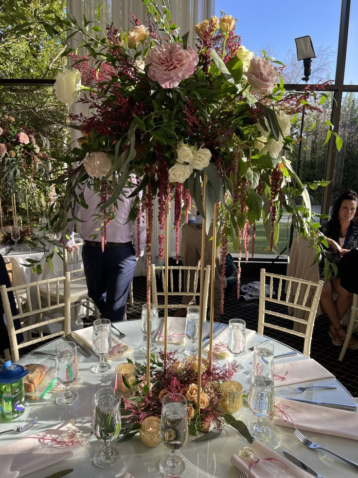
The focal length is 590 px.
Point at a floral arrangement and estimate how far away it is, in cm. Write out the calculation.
Location: (183, 386)
Edge pixels: (126, 386), (244, 425)
Size in the image = sqrt((244 - 126)**2 + (425 - 386)**2) = 124 px
Physical size ~ 30.2 cm
Distance = focal length * physical size / size in the image = 590 * 30.2 / 124 = 143.7 cm
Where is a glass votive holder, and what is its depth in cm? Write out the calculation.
Location: (151, 431)
Edge pixels: (151, 416), (151, 447)
Size in the image = 447 - 416 = 31 px
Physical size ~ 7.0 cm
Distance = focal length * physical size / size in the image = 590 * 7.0 / 31 = 133.2 cm
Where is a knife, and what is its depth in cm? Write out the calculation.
Location: (301, 464)
Edge pixels: (282, 451), (324, 477)
Size in the image = sqrt((324 - 282)**2 + (477 - 451)**2) = 49 px
Physical size ~ 11.0 cm
Distance = focal length * physical size / size in the image = 590 * 11.0 / 49 = 132.4 cm
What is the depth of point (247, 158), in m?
1.26
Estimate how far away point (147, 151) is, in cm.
121.2
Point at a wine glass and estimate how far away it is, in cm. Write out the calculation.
Location: (173, 433)
Edge pixels: (172, 476), (175, 393)
Size in the image = sqrt((175 - 172)**2 + (476 - 393)**2) = 83 px
Physical size ~ 17.5 cm
Distance = focal length * physical size / size in the image = 590 * 17.5 / 83 = 124.4 cm
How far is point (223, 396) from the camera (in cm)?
146.8
